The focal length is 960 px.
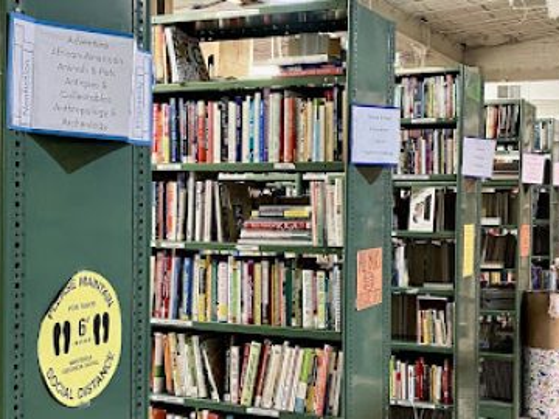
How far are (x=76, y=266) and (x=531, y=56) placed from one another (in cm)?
1122

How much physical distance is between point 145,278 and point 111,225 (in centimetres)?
20

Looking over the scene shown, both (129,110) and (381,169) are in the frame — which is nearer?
(129,110)

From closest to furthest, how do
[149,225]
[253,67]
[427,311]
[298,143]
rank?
[149,225] < [298,143] < [427,311] < [253,67]

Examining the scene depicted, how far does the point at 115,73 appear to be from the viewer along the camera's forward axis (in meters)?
2.13

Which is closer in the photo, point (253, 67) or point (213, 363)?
point (213, 363)

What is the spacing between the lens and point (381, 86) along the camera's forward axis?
4.03m

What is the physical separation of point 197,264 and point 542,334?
10.3ft

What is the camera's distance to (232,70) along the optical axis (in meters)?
9.11

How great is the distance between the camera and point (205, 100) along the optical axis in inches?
167

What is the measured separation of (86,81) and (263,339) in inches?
88.1

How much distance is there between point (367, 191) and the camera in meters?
3.93

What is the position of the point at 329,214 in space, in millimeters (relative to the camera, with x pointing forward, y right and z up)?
(3888, 205, -22)

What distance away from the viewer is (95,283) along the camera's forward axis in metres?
2.19

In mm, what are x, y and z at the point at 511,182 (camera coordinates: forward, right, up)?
(6596, 1597, 187)

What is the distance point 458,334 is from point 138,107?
360cm

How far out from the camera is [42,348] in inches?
79.7

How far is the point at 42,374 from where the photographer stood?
2.03 metres

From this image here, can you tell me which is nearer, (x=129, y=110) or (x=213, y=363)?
(x=129, y=110)

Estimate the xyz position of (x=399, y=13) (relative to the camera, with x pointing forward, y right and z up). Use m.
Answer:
(10.24, 1.29, 2.10)

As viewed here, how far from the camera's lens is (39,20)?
1.99 metres

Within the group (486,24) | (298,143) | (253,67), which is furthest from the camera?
(486,24)

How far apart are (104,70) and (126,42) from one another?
0.10m
